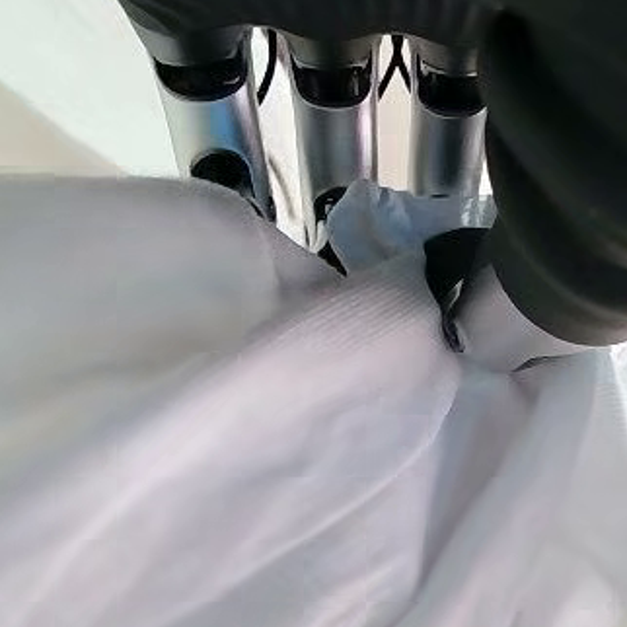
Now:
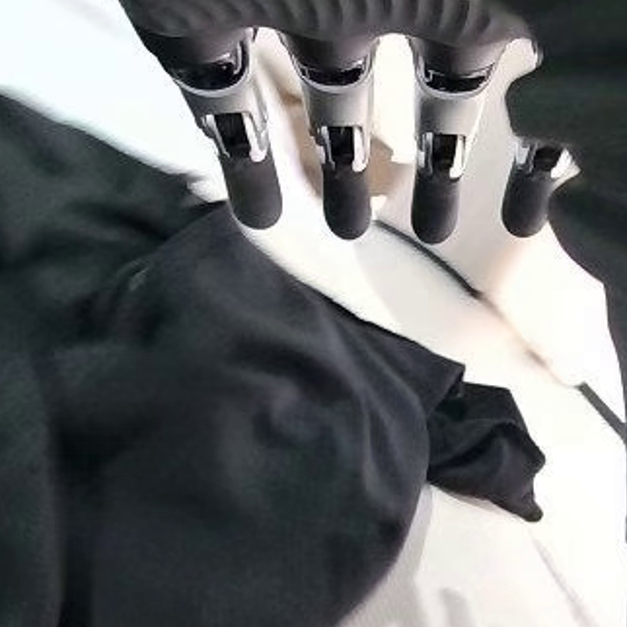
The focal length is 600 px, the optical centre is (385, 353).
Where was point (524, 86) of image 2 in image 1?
on the gripper
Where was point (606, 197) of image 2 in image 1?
on the gripper
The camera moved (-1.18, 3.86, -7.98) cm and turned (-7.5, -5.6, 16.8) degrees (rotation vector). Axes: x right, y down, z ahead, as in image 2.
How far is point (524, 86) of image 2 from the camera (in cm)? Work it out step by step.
Same point in image 1: it moves with the camera, so can't triangulate
Depth by eye ≈ 6.3 cm
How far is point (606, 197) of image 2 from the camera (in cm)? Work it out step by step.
Same point in image 1: it moves with the camera, so can't triangulate
Depth by eye ≈ 5.9 cm
